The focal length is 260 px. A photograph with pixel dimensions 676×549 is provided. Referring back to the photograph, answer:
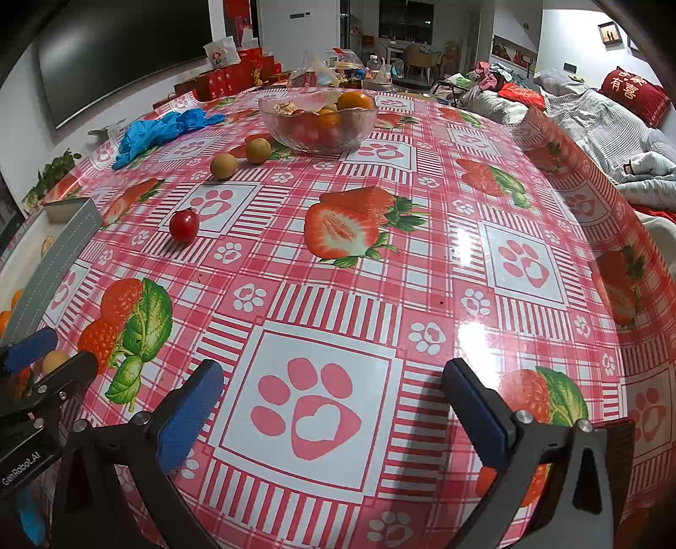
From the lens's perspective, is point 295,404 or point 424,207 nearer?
point 295,404

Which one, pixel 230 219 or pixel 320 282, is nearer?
pixel 320 282

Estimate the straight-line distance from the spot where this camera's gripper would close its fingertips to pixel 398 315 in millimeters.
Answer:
40

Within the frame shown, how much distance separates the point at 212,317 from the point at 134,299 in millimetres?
68

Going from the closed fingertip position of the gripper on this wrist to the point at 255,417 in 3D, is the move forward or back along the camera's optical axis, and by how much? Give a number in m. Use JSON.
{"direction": "back", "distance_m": 0.028}

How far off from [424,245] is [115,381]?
0.689 ft

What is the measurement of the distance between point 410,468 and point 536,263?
17.0cm

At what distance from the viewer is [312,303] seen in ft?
0.443

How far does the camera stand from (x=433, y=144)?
0.266 m

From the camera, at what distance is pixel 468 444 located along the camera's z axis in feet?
0.296

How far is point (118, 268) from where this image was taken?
155 mm

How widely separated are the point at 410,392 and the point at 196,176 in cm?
26.8

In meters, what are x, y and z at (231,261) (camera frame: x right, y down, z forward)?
(-0.063, -0.017, 0.155)

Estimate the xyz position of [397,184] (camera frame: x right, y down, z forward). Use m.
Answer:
(0.056, -0.088, 0.202)

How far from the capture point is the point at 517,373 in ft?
0.353

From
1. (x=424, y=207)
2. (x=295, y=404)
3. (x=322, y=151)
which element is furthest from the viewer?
(x=322, y=151)

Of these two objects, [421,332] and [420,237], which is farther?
[420,237]

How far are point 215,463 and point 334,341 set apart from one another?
0.082 m

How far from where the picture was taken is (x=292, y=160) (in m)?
0.231

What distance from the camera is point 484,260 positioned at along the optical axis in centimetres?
15.3

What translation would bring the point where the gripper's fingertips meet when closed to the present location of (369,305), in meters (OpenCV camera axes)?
(0.019, -0.028, 0.005)

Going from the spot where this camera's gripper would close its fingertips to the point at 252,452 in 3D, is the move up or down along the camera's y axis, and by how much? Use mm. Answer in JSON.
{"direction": "down", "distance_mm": 33}

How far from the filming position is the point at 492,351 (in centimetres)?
11.6

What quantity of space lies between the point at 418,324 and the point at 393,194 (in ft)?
0.375

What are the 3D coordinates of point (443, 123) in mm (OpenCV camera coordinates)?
(179, -264, 325)

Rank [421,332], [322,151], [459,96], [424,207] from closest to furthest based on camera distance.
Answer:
[421,332]
[424,207]
[322,151]
[459,96]

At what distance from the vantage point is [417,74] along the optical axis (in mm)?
3122
